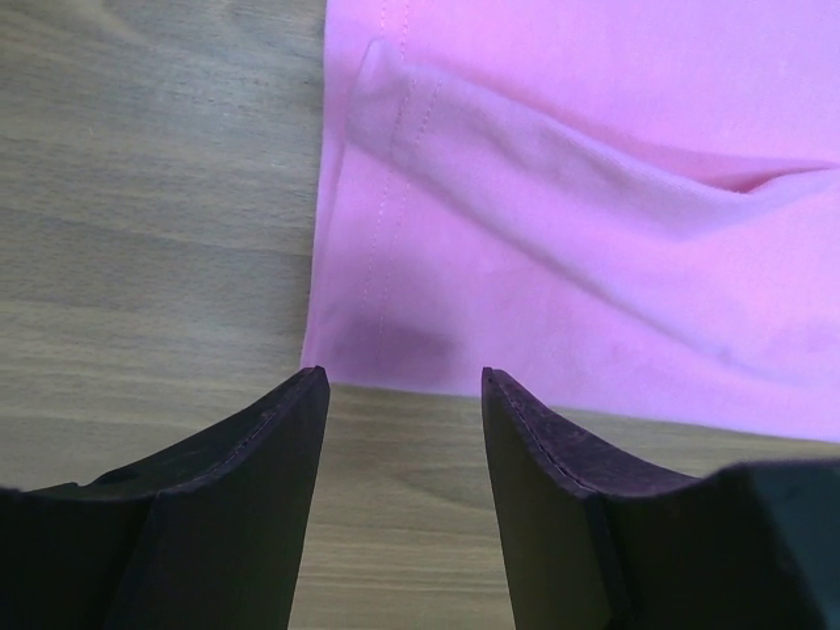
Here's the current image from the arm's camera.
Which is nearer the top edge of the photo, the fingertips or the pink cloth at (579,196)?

The pink cloth at (579,196) is closer to the top edge than the fingertips.

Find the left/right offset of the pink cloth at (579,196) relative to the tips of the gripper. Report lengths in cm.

Centering the tool tip on the pink cloth calls for a sideways translation of 5.5 cm right.

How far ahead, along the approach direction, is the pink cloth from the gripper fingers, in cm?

Only counting the approach direction, the pink cloth is forward of the fingertip plane by 5.1 cm.

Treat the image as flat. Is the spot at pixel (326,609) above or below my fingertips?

In the image, the spot at pixel (326,609) is below the fingertips.

